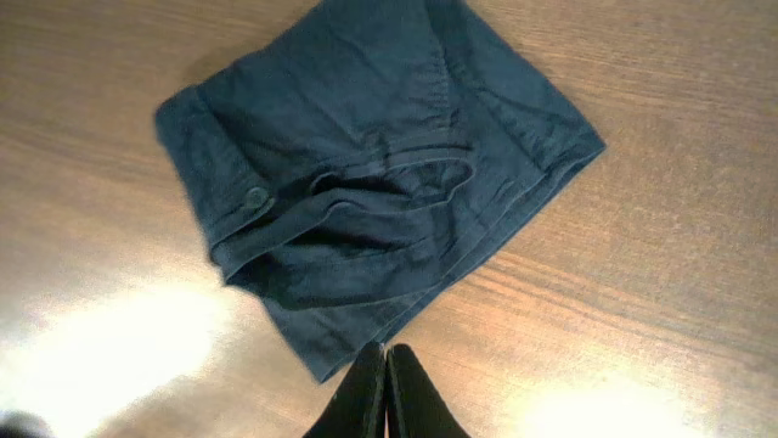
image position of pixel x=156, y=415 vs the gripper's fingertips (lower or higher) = Lower.
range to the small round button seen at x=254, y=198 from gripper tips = 26.7 centimetres.
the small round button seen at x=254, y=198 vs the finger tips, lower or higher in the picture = Higher.
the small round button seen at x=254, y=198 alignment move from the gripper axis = 11.2 centimetres to the left / 5.2 centimetres down.
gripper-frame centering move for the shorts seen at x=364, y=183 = 2.0 centimetres to the left / 4.5 centimetres down.
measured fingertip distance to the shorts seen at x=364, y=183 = 25.9 centimetres.
